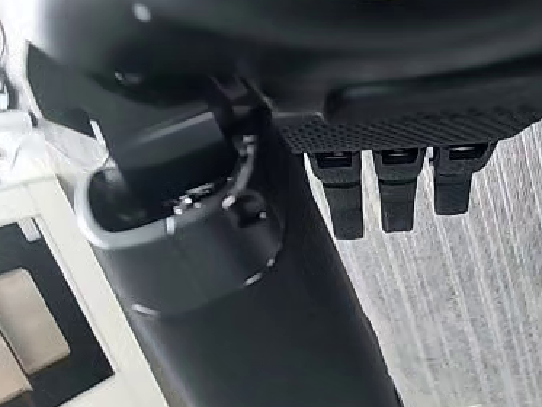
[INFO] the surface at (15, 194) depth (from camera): 1.597 m
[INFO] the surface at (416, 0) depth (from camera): 0.044 m
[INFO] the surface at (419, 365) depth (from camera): 0.909 m
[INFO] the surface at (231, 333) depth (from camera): 0.061 m
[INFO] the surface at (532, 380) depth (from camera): 0.732 m
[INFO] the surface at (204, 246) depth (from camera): 0.057 m
